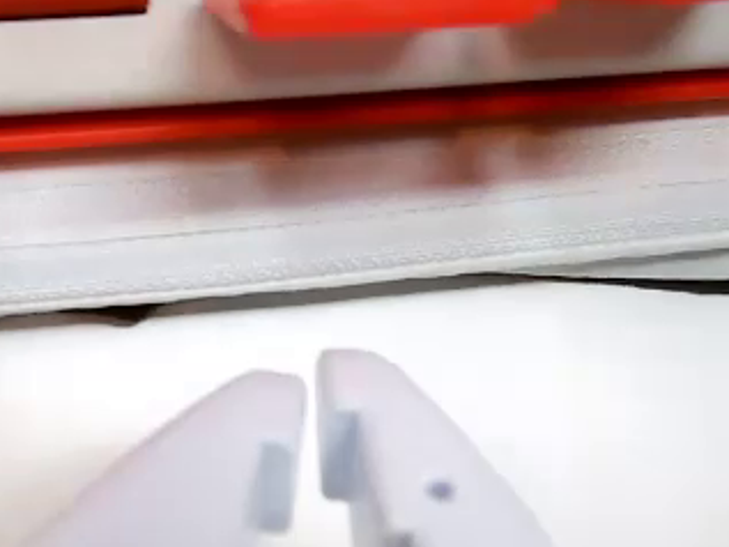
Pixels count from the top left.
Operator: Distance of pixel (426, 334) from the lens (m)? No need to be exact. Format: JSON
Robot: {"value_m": 0.12}
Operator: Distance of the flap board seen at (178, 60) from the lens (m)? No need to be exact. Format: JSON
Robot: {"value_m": 0.09}
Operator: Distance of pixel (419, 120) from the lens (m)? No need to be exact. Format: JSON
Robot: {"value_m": 0.10}
